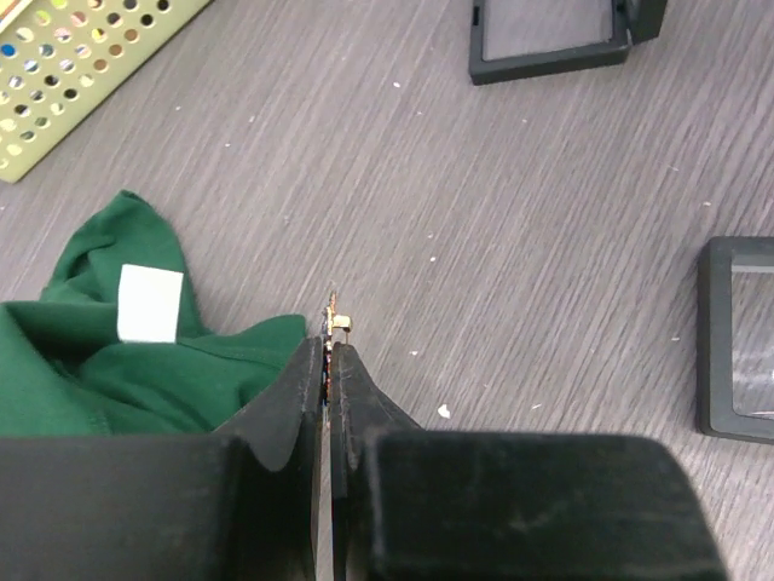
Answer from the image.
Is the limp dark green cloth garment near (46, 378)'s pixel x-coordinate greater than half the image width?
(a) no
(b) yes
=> a
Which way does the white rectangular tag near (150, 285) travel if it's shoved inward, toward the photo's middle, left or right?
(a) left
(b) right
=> b
